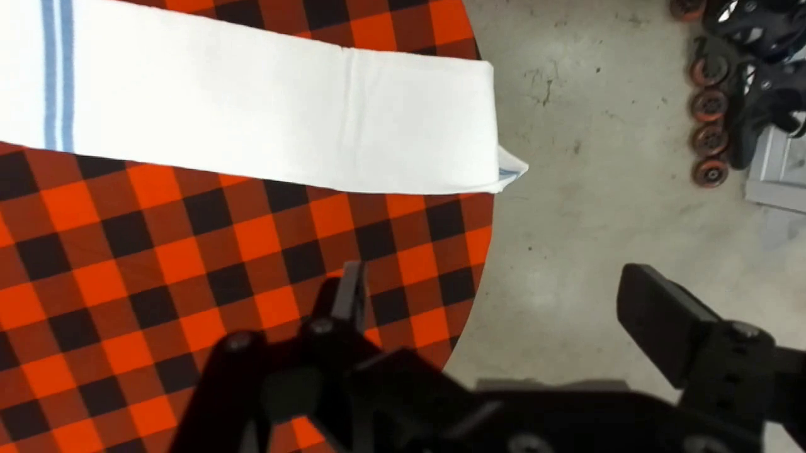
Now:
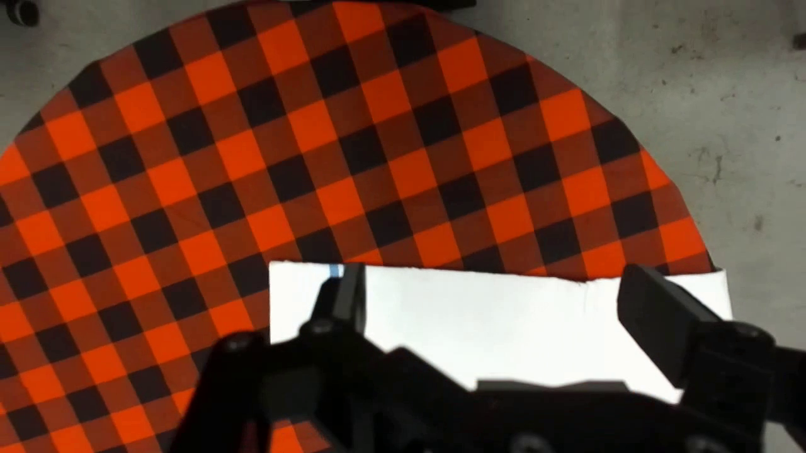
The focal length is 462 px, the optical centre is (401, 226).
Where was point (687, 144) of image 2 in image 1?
[523, 64]
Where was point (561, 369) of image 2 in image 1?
[326, 156]
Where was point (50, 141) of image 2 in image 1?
out of view
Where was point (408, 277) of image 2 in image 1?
[148, 24]
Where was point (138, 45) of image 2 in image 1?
out of view
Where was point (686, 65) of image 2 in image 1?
out of view
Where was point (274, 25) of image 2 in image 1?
out of view
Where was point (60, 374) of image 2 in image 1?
out of view
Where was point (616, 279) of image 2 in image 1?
[385, 56]
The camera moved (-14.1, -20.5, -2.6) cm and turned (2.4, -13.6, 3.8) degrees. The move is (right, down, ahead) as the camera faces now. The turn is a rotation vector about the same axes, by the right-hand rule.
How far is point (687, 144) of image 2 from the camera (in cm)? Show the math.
In image 1: (523, 64)
Lens distortion: small
Without the rotation = (523, 64) rotated by (-2.4, 13.6, -3.8) degrees = (636, 59)
Shift in y = 59 − 144 = -85 px
Pixels from centre = 59 − 226 = -167 px
Depth = (focal length × move down − pixels from centre × move ahead) / shift = (462 × (-20.5) − (-167) × (-2.6)) / (-85) = (-9471 − 434.2) / (-85) = -9905.2 / (-85) = 116.5 cm
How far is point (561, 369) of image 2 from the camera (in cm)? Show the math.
In image 1: (326, 156)
Lens distortion: small
Without the rotation = (326, 156) rotated by (-2.4, 13.6, -3.8) degrees = (433, 178)
Shift in y = 178 − 369 = -191 px
Pixels from centre = 178 − 226 = -48 px
Depth = (focal length × move down − pixels from centre × move ahead) / shift = (462 × (-20.5) − (-48) × (-2.6)) / (-191) = (-9471 − 124.8) / (-191) = -9595.8 / (-191) = 50.2 cm
